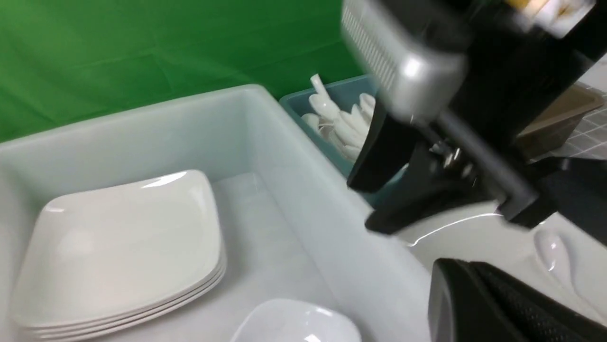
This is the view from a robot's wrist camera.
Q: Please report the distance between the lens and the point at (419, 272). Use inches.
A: 14.5 inches
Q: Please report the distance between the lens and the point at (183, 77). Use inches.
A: 27.2 inches
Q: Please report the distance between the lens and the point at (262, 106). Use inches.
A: 25.3 inches
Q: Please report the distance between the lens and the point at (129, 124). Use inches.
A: 25.1 inches
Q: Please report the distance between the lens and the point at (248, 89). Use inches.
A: 26.9 inches
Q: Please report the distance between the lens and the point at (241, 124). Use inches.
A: 27.5 inches
